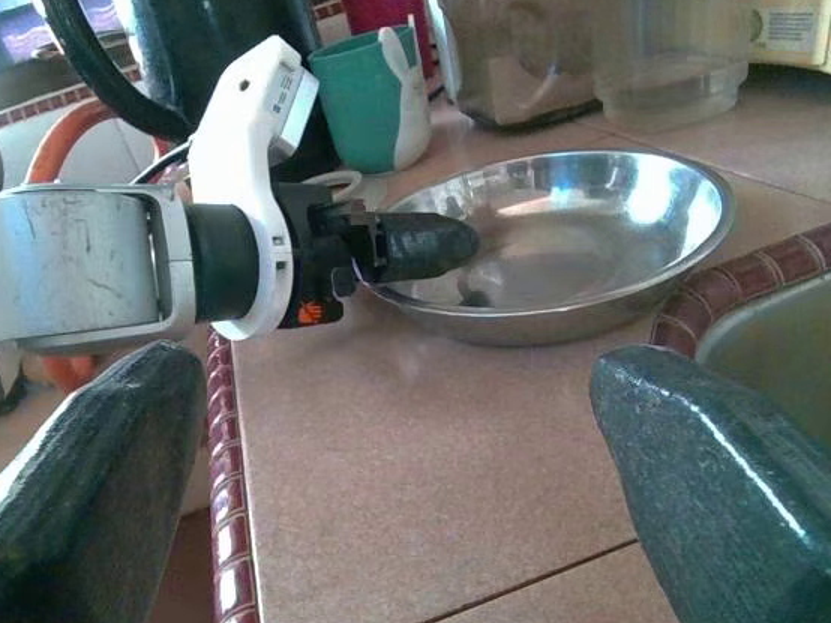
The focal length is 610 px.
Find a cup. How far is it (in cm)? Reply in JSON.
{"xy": [372, 90], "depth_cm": 43.0}
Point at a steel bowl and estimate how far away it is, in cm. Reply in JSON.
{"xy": [588, 233], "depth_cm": 30.7}
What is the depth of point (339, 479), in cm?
21.2
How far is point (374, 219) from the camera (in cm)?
25.8
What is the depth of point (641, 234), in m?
0.289
